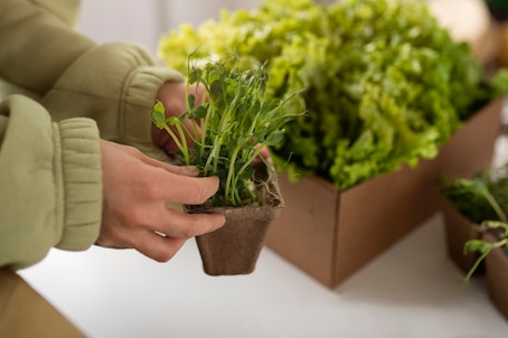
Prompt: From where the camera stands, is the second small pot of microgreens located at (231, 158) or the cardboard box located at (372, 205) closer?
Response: The second small pot of microgreens

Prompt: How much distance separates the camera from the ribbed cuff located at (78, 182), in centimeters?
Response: 78.2 centimeters

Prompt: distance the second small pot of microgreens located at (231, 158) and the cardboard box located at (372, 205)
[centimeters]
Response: 24.2 centimeters

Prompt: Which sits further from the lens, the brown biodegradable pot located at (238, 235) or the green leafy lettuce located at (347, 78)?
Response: The green leafy lettuce

